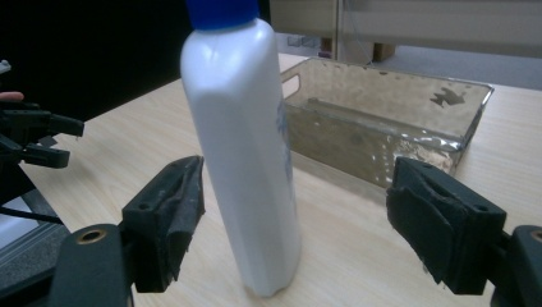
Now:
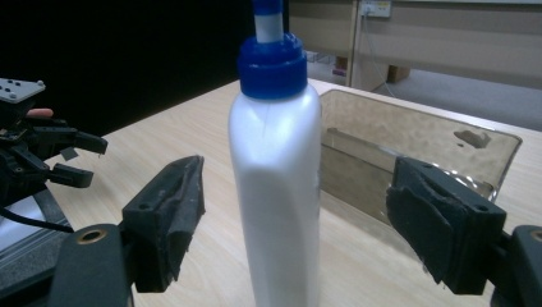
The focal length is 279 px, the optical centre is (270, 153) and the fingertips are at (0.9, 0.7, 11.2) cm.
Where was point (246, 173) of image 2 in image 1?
[197, 101]
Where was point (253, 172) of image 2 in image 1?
[203, 97]
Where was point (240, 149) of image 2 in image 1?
[191, 80]
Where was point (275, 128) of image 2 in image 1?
[225, 56]
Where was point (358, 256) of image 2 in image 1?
[339, 212]
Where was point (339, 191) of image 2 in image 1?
[319, 154]
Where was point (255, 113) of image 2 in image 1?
[203, 43]
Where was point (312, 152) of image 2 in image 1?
[269, 84]
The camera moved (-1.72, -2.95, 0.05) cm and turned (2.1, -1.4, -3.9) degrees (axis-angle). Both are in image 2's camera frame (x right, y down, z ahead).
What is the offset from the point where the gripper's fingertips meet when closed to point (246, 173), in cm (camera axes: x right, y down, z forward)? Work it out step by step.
Same point in image 1: (197, 101)
Lens distortion: small
With the camera's turn undone = (197, 101) rotated by (-2.1, 1.4, 3.9) degrees = (208, 107)
Parallax in y = 107 - 173 = -66 px
Pixels from centre = 107 - 153 = -46 px
Depth = (focal length * move down - pixels from centre * move ahead) / parallax = (279 * (-2.95) - (-46) * 0.05) / (-66) = (-823.05 - (-2.3)) / (-66) = -820.75 / (-66) = 12.4 cm
Right of the camera = (x - centre x) * depth / focal length = (246 - 270) * 12.4 / 279 = -1.1 cm
Down from the camera = (y - centre y) * depth / focal length = (173 - 153) * 12.4 / 279 = 0.9 cm
From the fingertips = (right, down, depth) - fingertips = (-1.1, 0.9, 12.4) - (0.9, 0.7, 11.2) = (-2.0, 0.2, 1.2) cm
Is that point where the fingertips would close? maybe
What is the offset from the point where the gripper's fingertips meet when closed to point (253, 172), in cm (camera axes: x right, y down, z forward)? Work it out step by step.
Same point in image 1: (203, 97)
Lens distortion: small
With the camera's turn undone = (203, 97) rotated by (-2.1, 1.4, 3.9) degrees = (214, 104)
Parallax in y = 104 - 172 = -68 px
Pixels from centre = 104 - 153 = -49 px
Depth = (focal length * move down - pixels from centre * move ahead) / parallax = (279 * (-2.95) - (-49) * 0.05) / (-68) = (-823.05 - (-2.45)) / (-68) = -820.6 / (-68) = 12.1 cm
Right of the camera = (x - centre x) * depth / focal length = (253 - 270) * 12.1 / 279 = -0.7 cm
Down from the camera = (y - centre y) * depth / focal length = (172 - 153) * 12.1 / 279 = 0.8 cm
From the fingertips = (right, down, depth) - fingertips = (-0.7, 0.8, 12.1) - (0.9, 0.7, 11.2) = (-1.6, 0.1, 0.9) cm
Is that point where the fingertips would close? maybe
